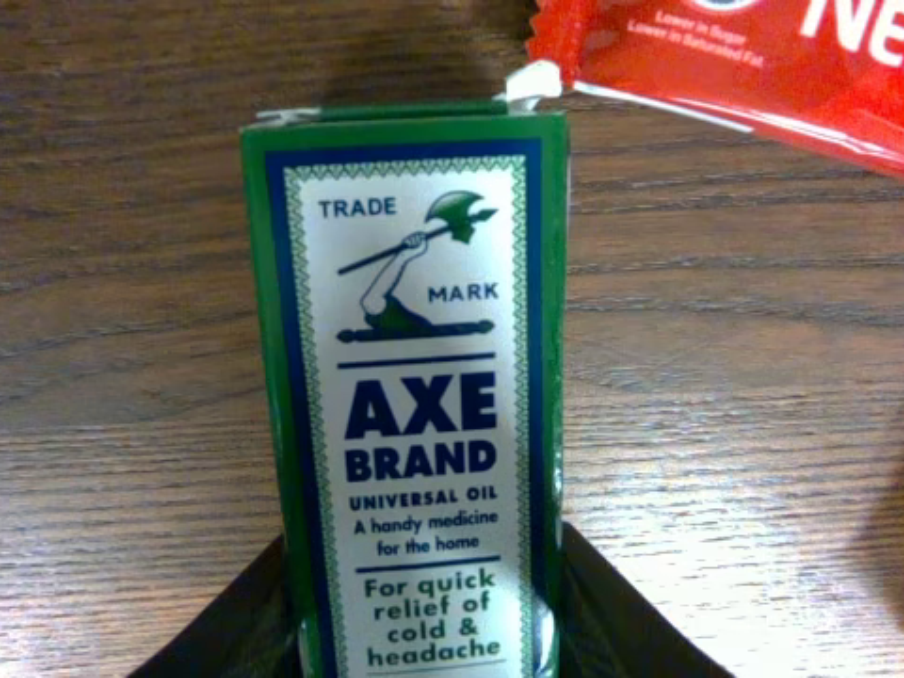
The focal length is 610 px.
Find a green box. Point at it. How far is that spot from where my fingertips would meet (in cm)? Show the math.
Where the fingertips would meet: at (426, 556), depth: about 9.5 cm
Green box: at (407, 194), depth: about 6.1 cm
Forward = object depth - fingertip depth = 6.1 - 9.5 = -3.4 cm
Right of the fingertips: about -0.2 cm
Down from the fingertips: about -4.8 cm
Straight-line distance = sqrt(forward^2 + right^2 + down^2) = sqrt((-3.4)^2 + (-0.2)^2 + (-4.8)^2) = 5.9 cm
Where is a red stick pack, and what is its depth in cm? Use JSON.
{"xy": [886, 83], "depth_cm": 7.8}
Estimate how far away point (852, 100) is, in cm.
7.8
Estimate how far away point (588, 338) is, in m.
0.09
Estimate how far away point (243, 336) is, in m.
0.09
